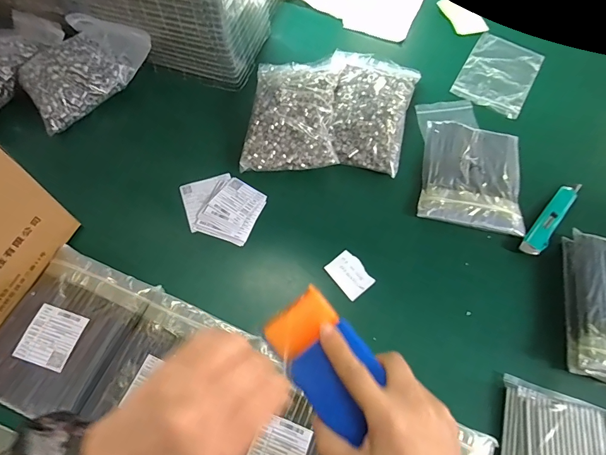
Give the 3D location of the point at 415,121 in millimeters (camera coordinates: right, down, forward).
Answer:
(191, -181, 636)

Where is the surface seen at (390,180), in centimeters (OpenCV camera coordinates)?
(13.6, -7.3, 57.8)

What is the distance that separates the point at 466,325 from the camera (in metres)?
0.49

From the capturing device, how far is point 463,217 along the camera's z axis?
545mm

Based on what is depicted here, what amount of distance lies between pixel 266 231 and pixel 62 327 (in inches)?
11.86

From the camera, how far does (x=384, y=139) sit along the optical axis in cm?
58.1

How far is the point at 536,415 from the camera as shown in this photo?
0.43 meters

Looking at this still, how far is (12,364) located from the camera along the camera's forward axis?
0.43 meters

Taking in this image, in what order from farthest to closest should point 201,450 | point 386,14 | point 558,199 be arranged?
point 386,14 > point 558,199 > point 201,450

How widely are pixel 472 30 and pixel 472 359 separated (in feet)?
2.08

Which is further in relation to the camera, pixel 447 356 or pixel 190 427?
pixel 447 356

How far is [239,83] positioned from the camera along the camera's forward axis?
0.66 m

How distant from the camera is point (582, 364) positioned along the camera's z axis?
1.443ft

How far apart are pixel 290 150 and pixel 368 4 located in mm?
445

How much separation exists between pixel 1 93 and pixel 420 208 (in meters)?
0.68

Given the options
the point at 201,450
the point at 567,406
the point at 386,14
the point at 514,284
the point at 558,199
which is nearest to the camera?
the point at 201,450

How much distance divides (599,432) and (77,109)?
0.83m

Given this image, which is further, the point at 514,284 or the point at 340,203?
the point at 340,203

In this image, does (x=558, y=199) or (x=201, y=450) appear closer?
(x=201, y=450)

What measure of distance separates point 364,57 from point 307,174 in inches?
10.01

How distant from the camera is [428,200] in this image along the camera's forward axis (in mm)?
558

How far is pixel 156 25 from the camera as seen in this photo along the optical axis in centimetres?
58.9

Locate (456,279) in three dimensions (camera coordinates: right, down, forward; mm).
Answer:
(216, 72, 524)
